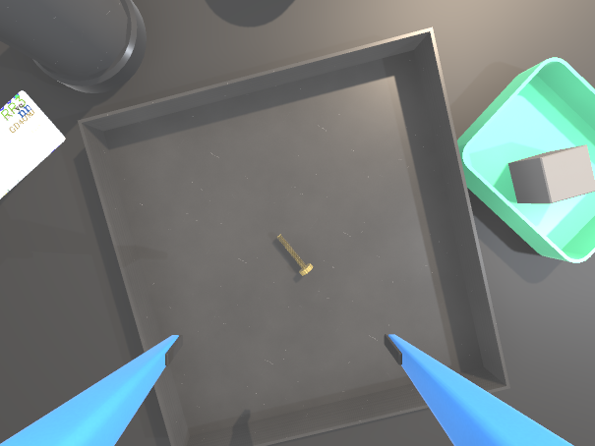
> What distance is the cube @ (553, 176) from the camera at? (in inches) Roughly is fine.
10 inches
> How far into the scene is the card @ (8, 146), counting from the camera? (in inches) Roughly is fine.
10 inches
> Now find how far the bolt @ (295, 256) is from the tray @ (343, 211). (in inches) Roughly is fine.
2 inches
